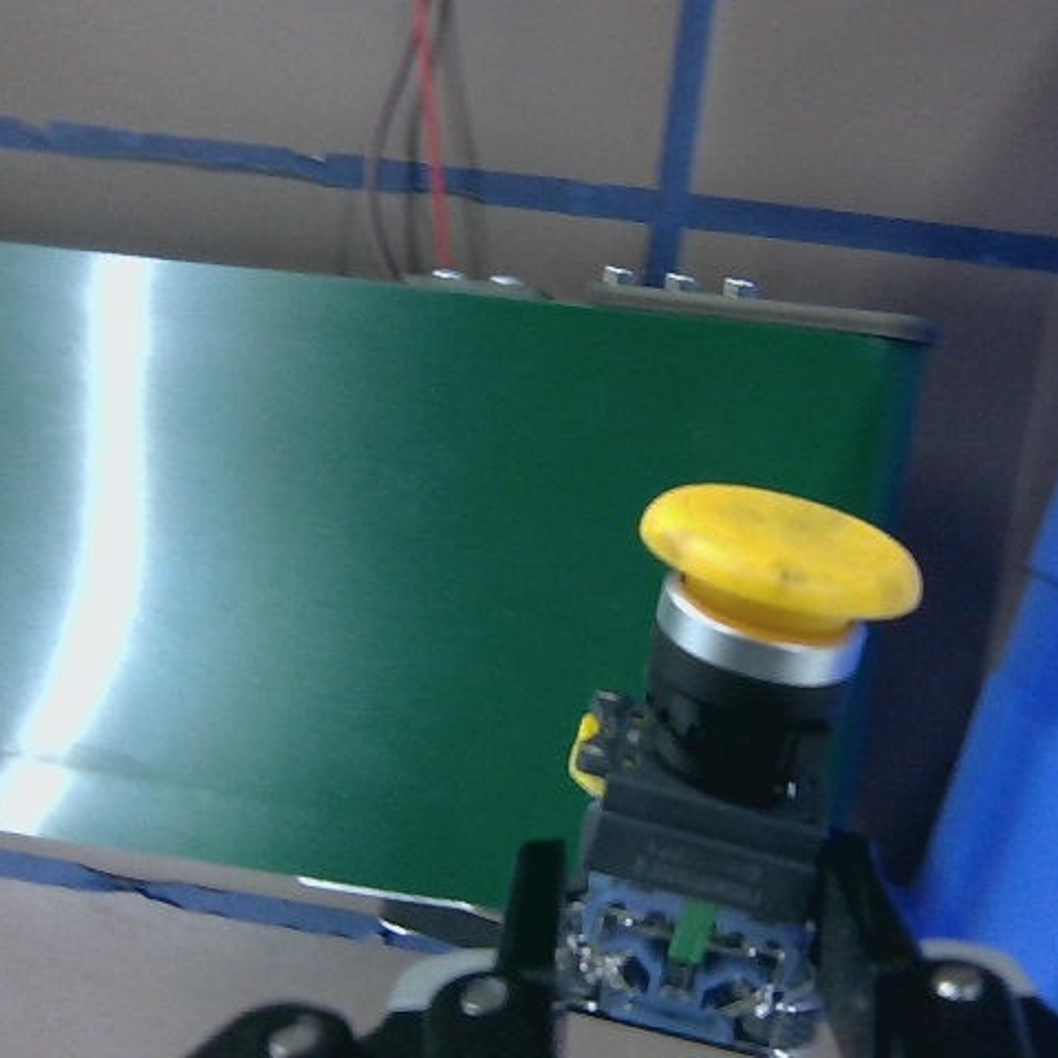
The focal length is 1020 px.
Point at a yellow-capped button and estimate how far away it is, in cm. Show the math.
Pixel: (781, 567)
Edge pixels: (643, 533), (917, 602)
Apparent size = √((917 − 643)² + (602 − 533)²) = 283 px
True size ≈ 4.1 cm
Depth = focal length × true size / apparent size = 1020 × 4.1 / 283 = 14.8 cm
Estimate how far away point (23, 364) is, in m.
0.25
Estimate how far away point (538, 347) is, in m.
0.24
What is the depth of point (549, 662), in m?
0.24
